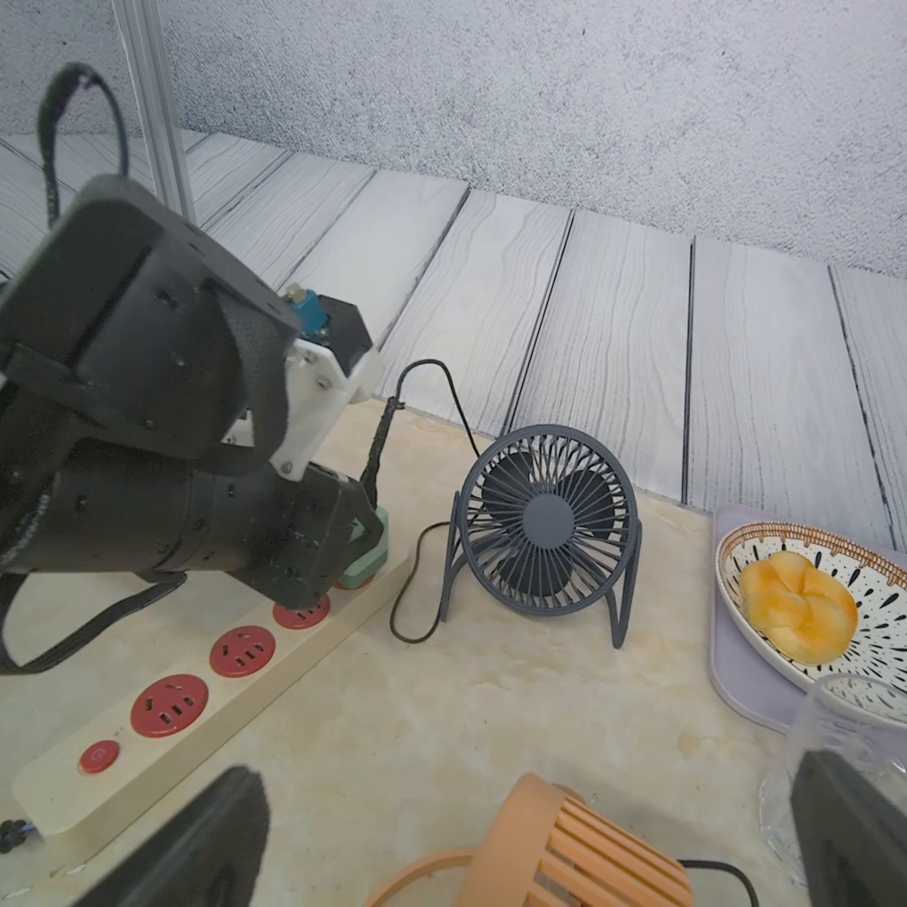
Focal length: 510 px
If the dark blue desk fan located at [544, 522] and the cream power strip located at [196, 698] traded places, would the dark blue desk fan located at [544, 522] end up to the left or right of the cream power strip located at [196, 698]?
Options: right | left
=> left
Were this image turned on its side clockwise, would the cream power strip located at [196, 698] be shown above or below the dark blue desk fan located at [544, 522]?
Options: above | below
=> above
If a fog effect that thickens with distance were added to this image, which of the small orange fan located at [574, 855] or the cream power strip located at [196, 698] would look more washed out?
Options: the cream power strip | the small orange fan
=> the cream power strip
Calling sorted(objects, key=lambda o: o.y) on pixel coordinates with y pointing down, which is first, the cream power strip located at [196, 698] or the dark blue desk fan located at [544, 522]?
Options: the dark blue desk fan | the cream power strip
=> the dark blue desk fan
